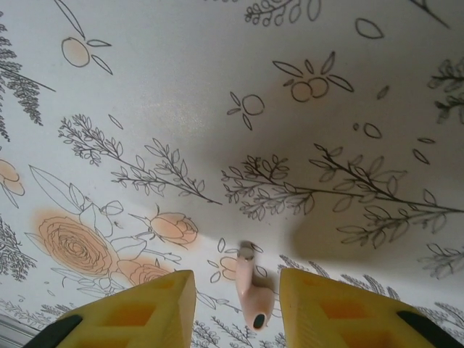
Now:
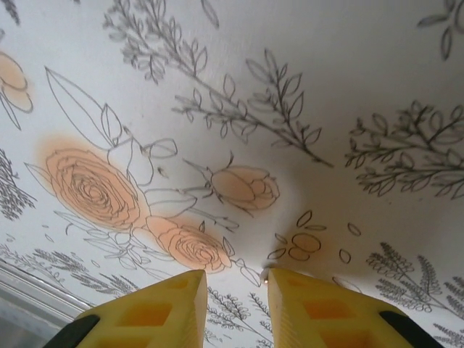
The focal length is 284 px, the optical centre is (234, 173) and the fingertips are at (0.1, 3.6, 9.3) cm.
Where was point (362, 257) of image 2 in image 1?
[274, 269]
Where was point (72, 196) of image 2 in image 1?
[62, 253]
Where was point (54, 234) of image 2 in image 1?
[54, 288]
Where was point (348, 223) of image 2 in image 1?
[251, 244]
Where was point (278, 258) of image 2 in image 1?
[217, 280]
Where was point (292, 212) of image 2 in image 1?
[211, 241]
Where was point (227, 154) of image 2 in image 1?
[154, 205]
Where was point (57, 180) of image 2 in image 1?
[49, 242]
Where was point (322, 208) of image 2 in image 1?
[229, 235]
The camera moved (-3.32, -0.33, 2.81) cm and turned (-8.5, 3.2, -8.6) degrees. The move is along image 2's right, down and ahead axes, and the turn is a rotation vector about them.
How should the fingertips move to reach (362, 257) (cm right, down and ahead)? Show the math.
Match in image 1: (274, 269)
Lens distortion: small
Without the rotation = (274, 269) rotated by (8.5, -3.2, 8.6) degrees = (246, 227)
Shift in x = 246 - 362 = -116 px
Pixels from centre = 246 - 234 = 12 px
Depth = (focal length × move right - pixels from centre × move ahead) / shift = (284 × (-3.32) - 12 × 2.81) / (-116) = (-942.88 - 33.72) / (-116) = -976.6 / (-116) = 8.4 cm
Right of the camera = (x - centre x) × depth / focal length = (362 - 234) × 8.4 / 284 = 3.8 cm
Down from the camera = (y - centre y) × depth / focal length = (257 - 173) × 8.4 / 284 = 2.5 cm
From the fingertips = (right, down, depth) - fingertips = (3.8, 2.5, 8.4) - (0.1, 3.6, 9.3) = (3.7, -1.1, -0.9) cm
Between the fingers? maybe
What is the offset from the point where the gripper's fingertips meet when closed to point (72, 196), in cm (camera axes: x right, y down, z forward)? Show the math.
Match in image 1: (62, 253)
Lens distortion: small
Without the rotation = (62, 253) rotated by (8.5, -3.2, 8.6) degrees = (37, 183)
Shift in x = 37 - 72 = -35 px
Pixels from centre = 37 - 234 = -197 px
Depth = (focal length × move right - pixels from centre × move ahead) / shift = (284 × (-3.32) - (-197) × 2.81) / (-35) = (-942.88 - (-553.57)) / (-35) = -389.31 / (-35) = 11.1 cm
Right of the camera = (x - centre x) × depth / focal length = (72 - 234) × 11.1 / 284 = -6.3 cm
Down from the camera = (y - centre y) × depth / focal length = (196 - 173) × 11.1 / 284 = 0.9 cm
From the fingertips = (right, down, depth) - fingertips = (-6.3, 0.9, 11.1) - (0.1, 3.6, 9.3) = (-6.4, -2.7, 1.8) cm
Between the fingers? no
